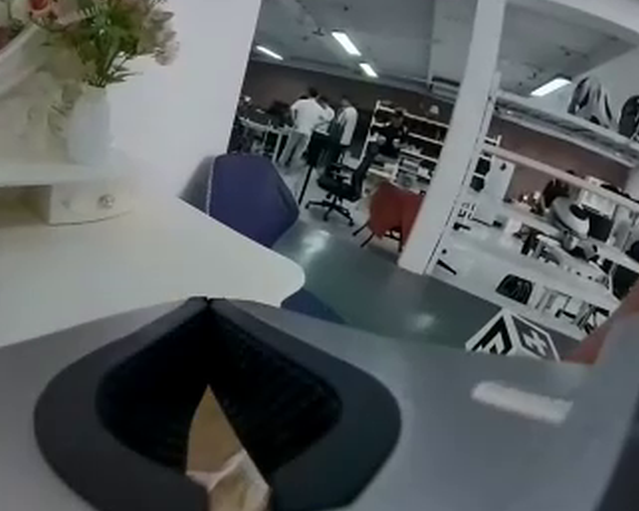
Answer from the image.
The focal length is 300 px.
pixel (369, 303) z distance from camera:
2130 mm.
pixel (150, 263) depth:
381 mm.
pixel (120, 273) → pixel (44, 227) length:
147 mm.
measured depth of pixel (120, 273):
336 mm.
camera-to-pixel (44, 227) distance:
314 mm.
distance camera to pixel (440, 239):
2658 mm.
